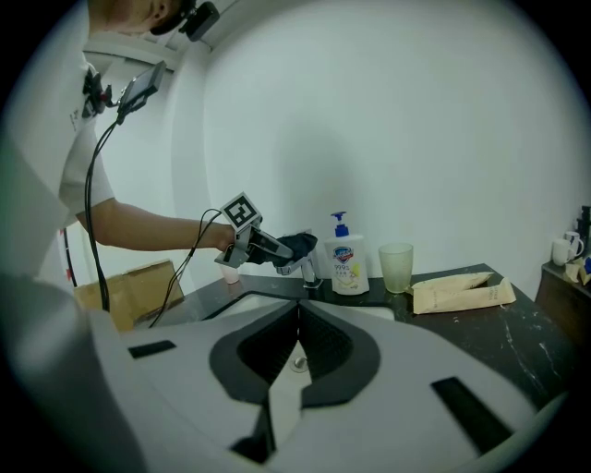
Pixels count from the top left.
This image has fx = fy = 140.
> Range to the blue-capped soap bottle near 349,260 (centimeters)? No need to be exact. Leave out the unit.
30
> What is the depth value of the spot at 271,202 (centimeters)? No need to be exact. Leave out the unit.
51
> How far into the scene is the spot at 361,215, counting from the camera (centimeters)? No need to be exact. Leave out the unit.
38
> How do the spot at 292,260 and the spot at 186,216 compare, which is closer to the camera?
spot at 292,260
> What distance is there between the blue-capped soap bottle near 349,260 and the spot at 361,215 (centimeters)? No need to be exact. Leave out the unit.
15
> Using depth, how far is the spot at 186,216 from the spot at 367,130 (centimeters)? No need to be exact. Leave out the unit.
82
